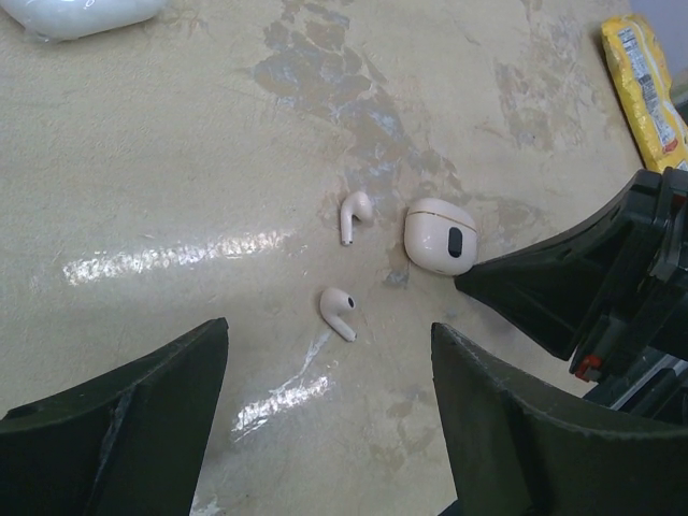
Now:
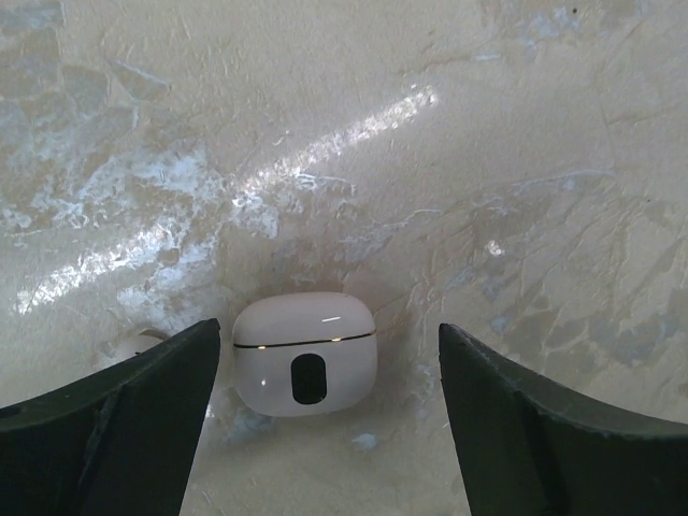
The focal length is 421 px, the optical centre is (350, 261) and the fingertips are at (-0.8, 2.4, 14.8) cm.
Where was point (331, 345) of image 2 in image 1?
[464, 228]
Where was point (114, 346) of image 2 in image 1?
[337, 199]
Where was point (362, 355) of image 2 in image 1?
[474, 242]
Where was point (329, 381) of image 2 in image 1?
[462, 247]
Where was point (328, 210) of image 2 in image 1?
[445, 174]
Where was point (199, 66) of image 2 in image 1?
[401, 79]
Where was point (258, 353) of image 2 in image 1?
[432, 218]
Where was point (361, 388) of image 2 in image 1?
[470, 263]
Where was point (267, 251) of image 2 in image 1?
[417, 181]
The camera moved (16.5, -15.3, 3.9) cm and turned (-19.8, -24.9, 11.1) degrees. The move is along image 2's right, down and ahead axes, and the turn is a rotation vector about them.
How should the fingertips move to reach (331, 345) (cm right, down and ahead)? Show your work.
Match in image 1: (464, 228)
Lens distortion: small
Without the rotation = (464, 228) rotated by (19.8, 24.9, -11.1) degrees = (706, -18)
Disparity in x = 706 - 331 = 375 px
Pixels from centre = 706 - 350 = 356 px
Depth = (focal length * move right - pixels from centre * move ahead) / disparity = (421 * 16.5 - 356 * 3.9) / 375 = (6946.5 - 1388.4) / 375 = 5558.1 / 375 = 14.8 cm
Right of the camera = (x - centre x) * depth / focal length = (331 - 350) * 14.8 / 421 = -0.7 cm
Down from the camera = (y - centre y) * depth / focal length = (345 - 261) * 14.8 / 421 = 3.0 cm
Offset = (right, down, depth) - fingertips = (-0.7, 3.0, 14.8) - (-0.8, 2.4, 14.8) = (0.1, 0.6, 0.0) cm
Would the fingertips close on that exact spot? yes
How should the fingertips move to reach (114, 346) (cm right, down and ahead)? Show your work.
Match in image 1: (337, 199)
Lens distortion: small
Without the rotation = (337, 199) rotated by (19.8, 24.9, -11.1) degrees = (510, 5)
Disparity in x = 510 - 114 = 396 px
Pixels from centre = 510 - 350 = 160 px
Depth = (focal length * move right - pixels from centre * move ahead) / disparity = (421 * 16.5 - 160 * 3.9) / 396 = (6946.5 - 624) / 396 = 6322.5 / 396 = 16.0 cm
Right of the camera = (x - centre x) * depth / focal length = (114 - 350) * 16.0 / 421 = -9.0 cm
Down from the camera = (y - centre y) * depth / focal length = (346 - 261) * 16.0 / 421 = 3.2 cm
Offset = (right, down, depth) - fingertips = (-9.0, 3.2, 16.0) - (-0.8, 2.4, 14.8) = (-8.2, 0.8, 1.2) cm
Would the fingertips close on that exact spot? no
